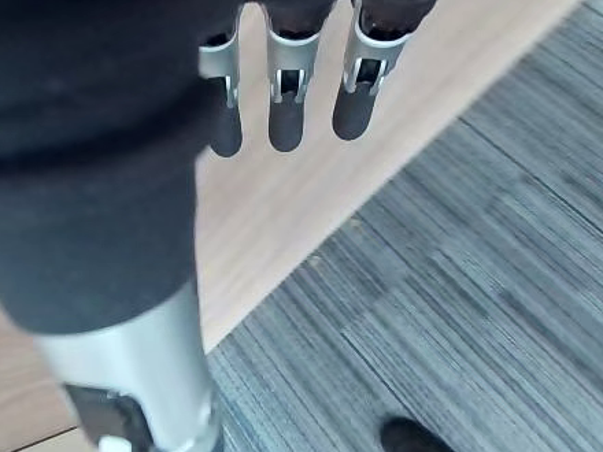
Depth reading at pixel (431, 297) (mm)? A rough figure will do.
about 582 mm
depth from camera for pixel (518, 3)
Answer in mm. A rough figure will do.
about 536 mm
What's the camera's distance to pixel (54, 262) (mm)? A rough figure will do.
about 45 mm
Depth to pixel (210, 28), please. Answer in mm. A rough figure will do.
about 53 mm
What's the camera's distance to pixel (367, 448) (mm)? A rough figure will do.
about 584 mm
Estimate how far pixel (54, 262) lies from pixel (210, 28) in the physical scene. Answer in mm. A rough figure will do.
about 35 mm
